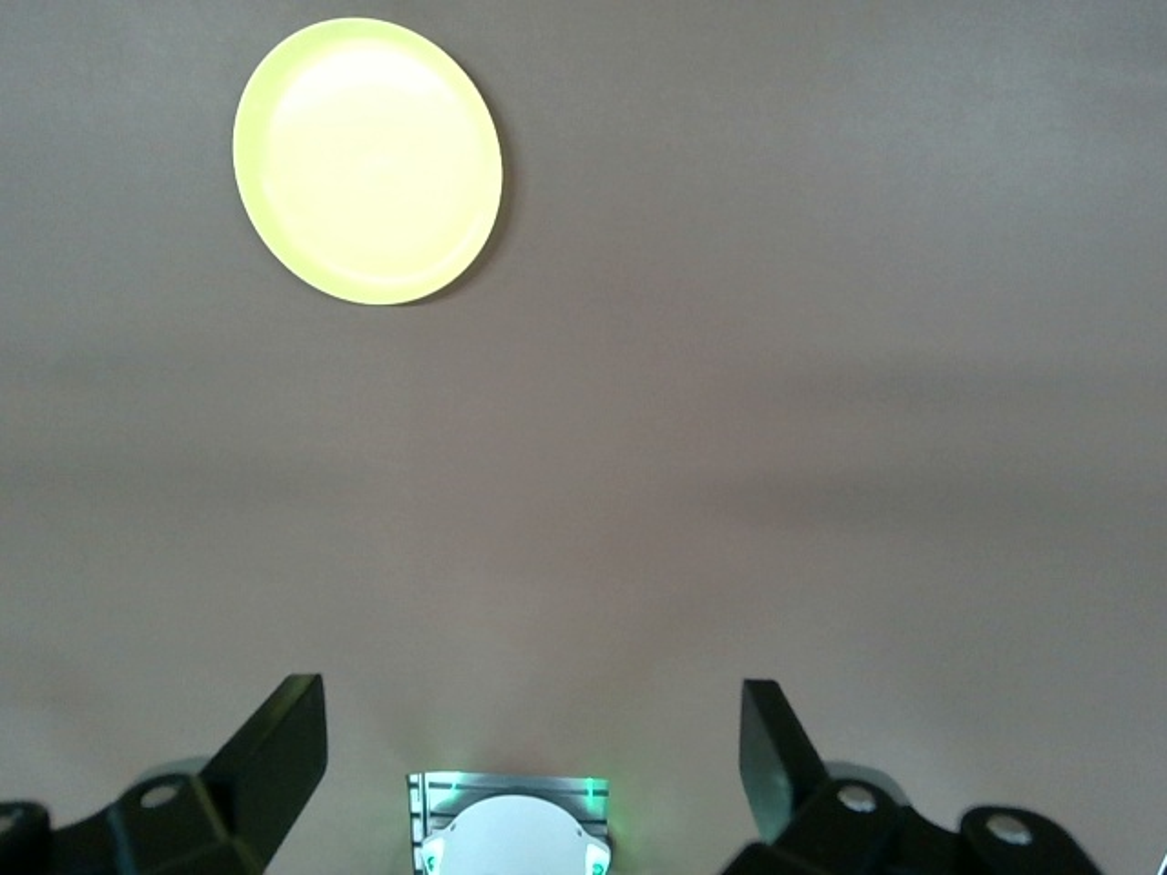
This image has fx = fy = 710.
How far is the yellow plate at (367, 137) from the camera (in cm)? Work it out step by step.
Real span ~ 18.5 cm
Edge pixels: (234, 161), (500, 161)
Span in the image = 500 - 234 = 266 px
Depth = focal length * real span / span in the image = 710 * 18.5 / 266 = 49.4 cm
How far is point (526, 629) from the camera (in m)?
0.64
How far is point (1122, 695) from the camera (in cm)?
65.8
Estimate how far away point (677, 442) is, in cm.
57.3
